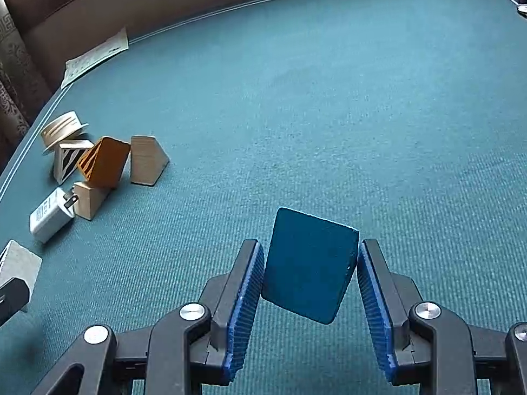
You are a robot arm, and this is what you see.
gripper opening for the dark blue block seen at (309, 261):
3.0 cm
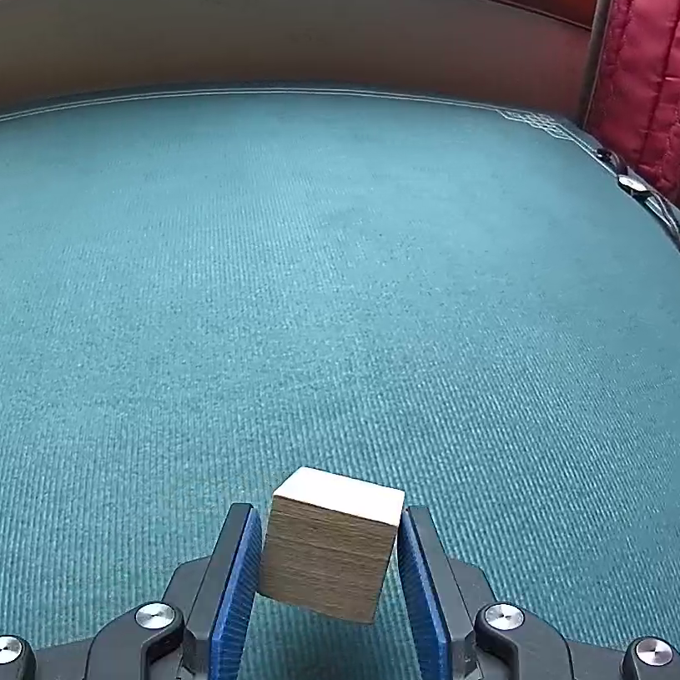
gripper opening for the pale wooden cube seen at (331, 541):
3.0 cm
